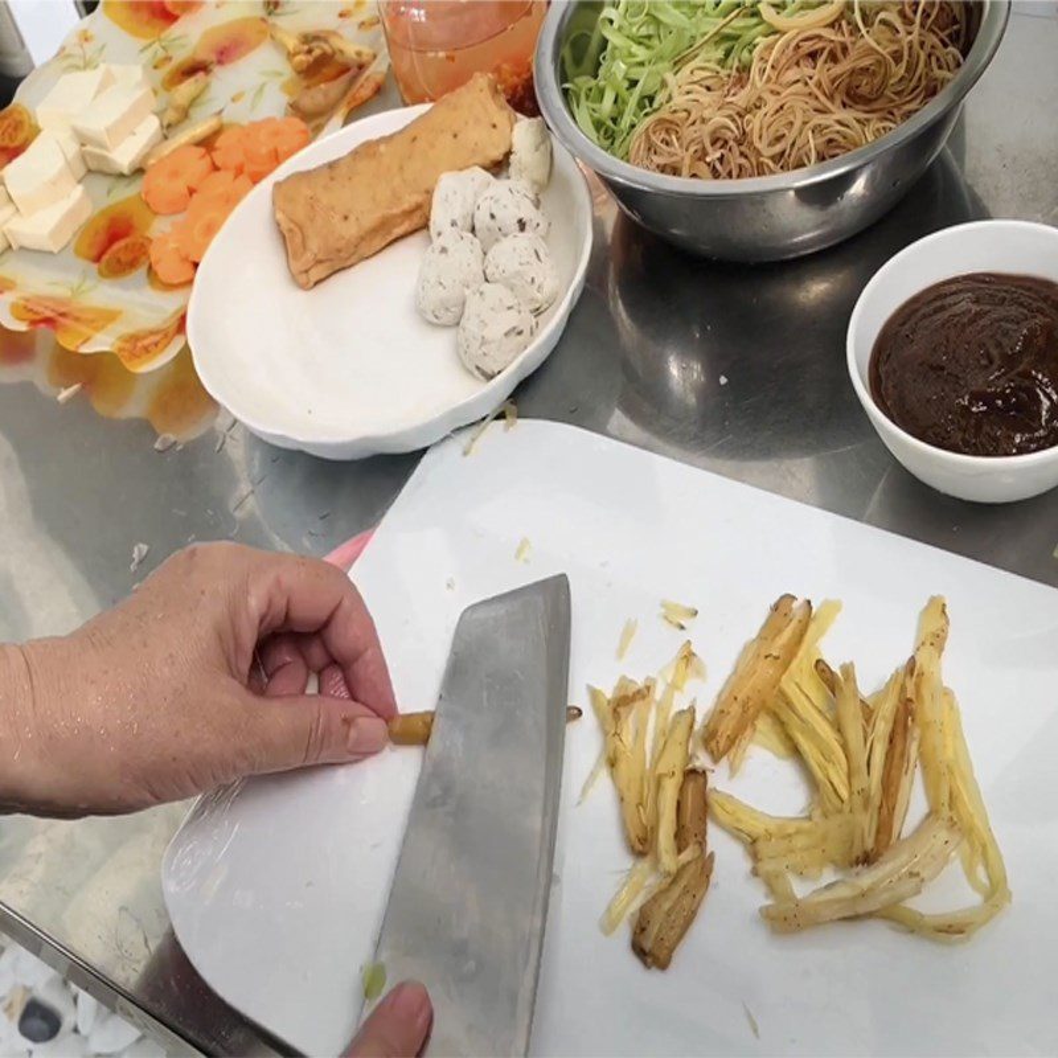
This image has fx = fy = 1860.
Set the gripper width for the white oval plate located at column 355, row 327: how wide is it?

I'd estimate 203 mm.

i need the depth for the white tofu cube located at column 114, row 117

Somewhere near 1102 mm.

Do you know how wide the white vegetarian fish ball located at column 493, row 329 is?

Somewhere near 45 mm.

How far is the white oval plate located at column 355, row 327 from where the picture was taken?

975 mm from the camera.

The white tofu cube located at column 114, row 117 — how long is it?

I'd put the white tofu cube located at column 114, row 117 at 51 mm.

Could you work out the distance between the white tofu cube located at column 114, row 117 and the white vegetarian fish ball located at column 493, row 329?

Around 337 mm.

